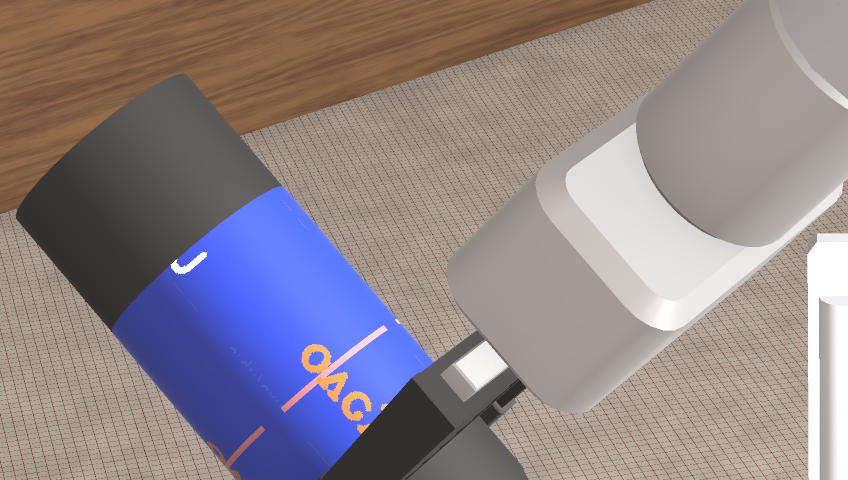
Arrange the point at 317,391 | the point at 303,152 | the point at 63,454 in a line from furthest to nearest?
the point at 303,152 → the point at 63,454 → the point at 317,391

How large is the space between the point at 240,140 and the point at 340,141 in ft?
11.165

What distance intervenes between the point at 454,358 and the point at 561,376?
2.8cm

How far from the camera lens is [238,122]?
431.4 centimetres

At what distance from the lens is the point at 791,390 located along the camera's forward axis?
3.560 metres

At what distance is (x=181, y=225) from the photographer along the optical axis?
86.0 centimetres

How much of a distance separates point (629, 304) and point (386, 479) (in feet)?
0.294

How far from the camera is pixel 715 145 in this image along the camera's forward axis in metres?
0.757

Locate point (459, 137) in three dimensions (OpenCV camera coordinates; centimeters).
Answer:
(4.6, -13.2, 427.8)

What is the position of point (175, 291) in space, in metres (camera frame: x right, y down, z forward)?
(-0.064, 0.013, 0.860)

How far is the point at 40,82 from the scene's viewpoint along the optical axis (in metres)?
4.102

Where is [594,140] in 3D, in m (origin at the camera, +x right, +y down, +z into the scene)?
(0.040, -0.023, 0.775)

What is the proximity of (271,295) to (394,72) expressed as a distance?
3.605m

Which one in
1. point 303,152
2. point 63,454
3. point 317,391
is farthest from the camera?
point 303,152

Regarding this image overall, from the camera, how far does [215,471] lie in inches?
136.01

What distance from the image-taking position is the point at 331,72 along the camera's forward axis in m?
4.388

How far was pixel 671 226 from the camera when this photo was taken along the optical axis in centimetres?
76.9

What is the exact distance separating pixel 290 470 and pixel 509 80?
142.25 inches

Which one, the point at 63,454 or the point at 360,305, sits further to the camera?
the point at 63,454

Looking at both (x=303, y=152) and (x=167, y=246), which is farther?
(x=303, y=152)

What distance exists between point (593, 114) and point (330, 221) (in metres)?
0.459

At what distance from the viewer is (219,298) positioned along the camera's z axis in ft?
2.814
